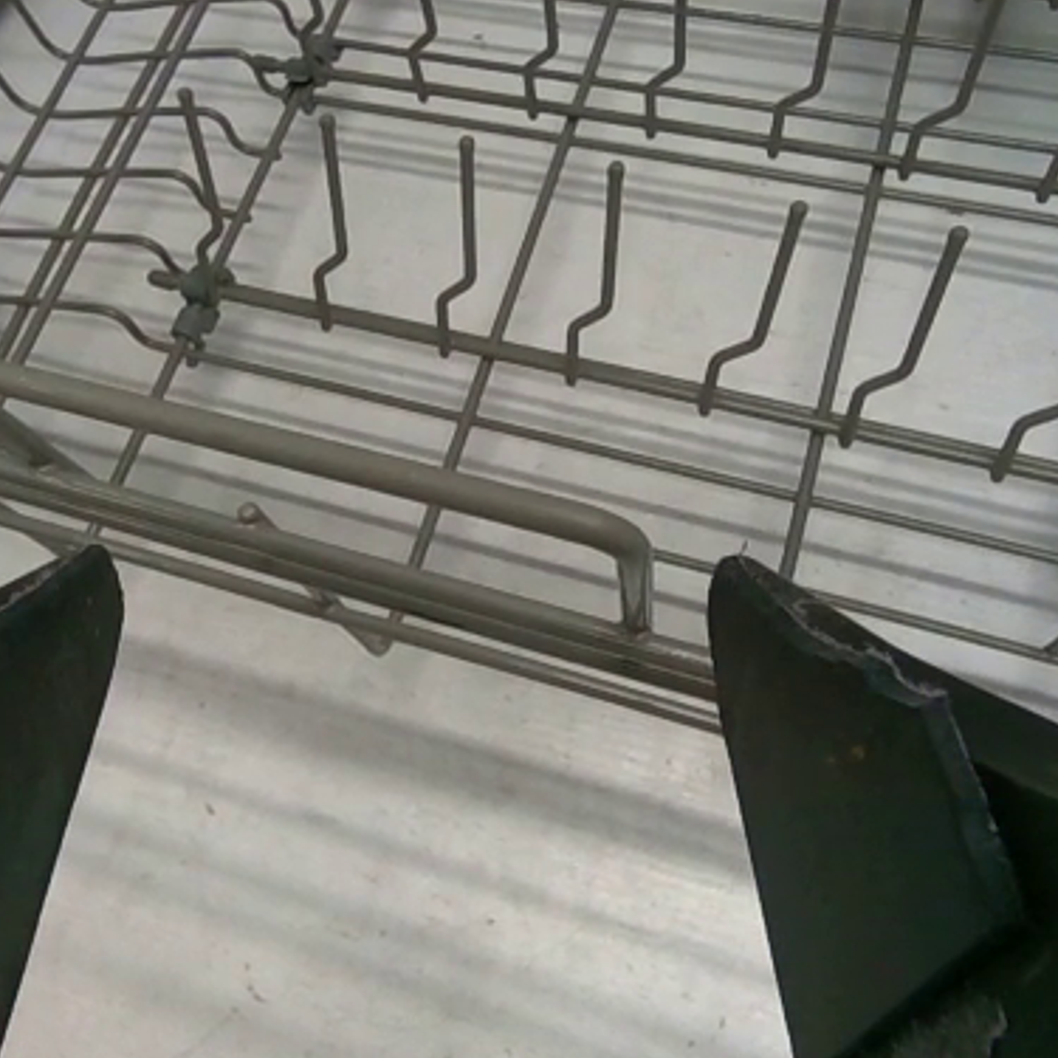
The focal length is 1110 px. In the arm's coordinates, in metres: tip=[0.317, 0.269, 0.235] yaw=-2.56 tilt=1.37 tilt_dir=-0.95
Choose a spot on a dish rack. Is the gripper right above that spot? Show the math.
Dish rack: pixel (435, 229)
Going straight down, the gripper lands at: (563, 830)
Error right in the picture ≈ -0.040 m
Error up in the picture ≈ 0.223 m
Picture right, in the arm's axes = (cos(yaw), sin(yaw)) = (cos(-2.56), sin(-2.56)) = (-0.836, -0.549)
Picture up, in the arm's axes = (-sin(yaw), cos(yaw)) = (0.549, -0.836)
Move = error right × picture right + error up × picture up = -0.040 × (-0.836, -0.549) + 0.223 × (0.549, -0.836) = (0.156, -0.164) m
Target = tip + move = (0.317, 0.269) + (0.156, -0.164) = (0.473, 0.105) m
Length of the move = √(0.156² + (-0.164)²) = 0.226 m
Lined up (within 0.02 m)? 0.226 ≥ 0.02, so no
